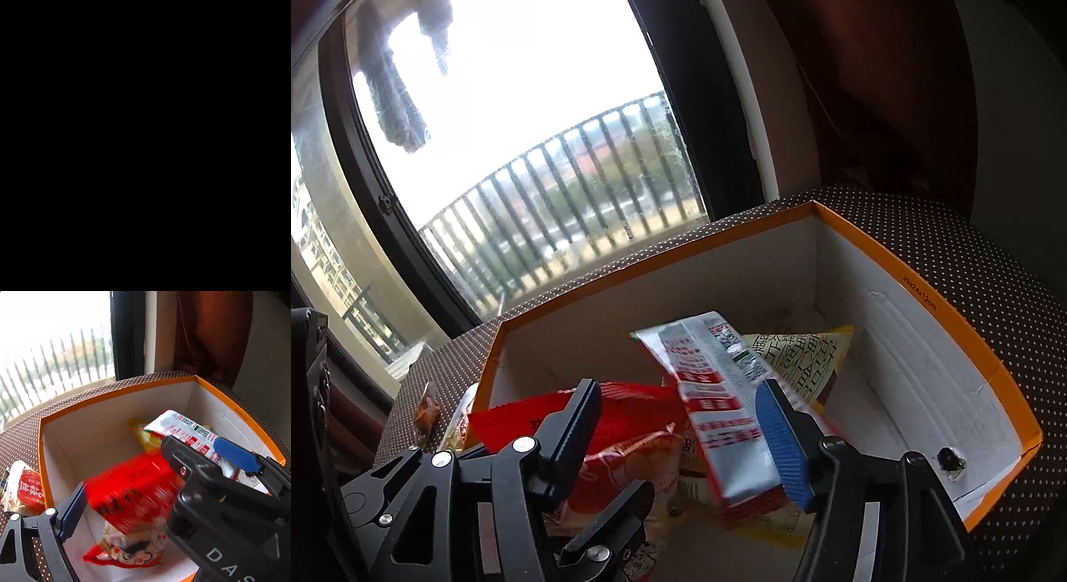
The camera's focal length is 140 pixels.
Give the depth of the point at <75, 507> relative to the camera.
About 7.1cm

How much farther into the scene does the point at <110, 336> lie than the point at <58, 437>?
About 27.3cm

How much distance separates the camera from the point at <102, 465>?
About 22.4cm

Does the point at <90, 520> appear closer to the camera than the point at <215, 403> in this picture? Write 1 for yes and 0 for no.
1

Say how far the point at <90, 520> is from the point at <75, 507>.
About 12.4cm

Give me the direct distance from the point at <58, 437> to the point at <215, 403>.
About 26.5cm

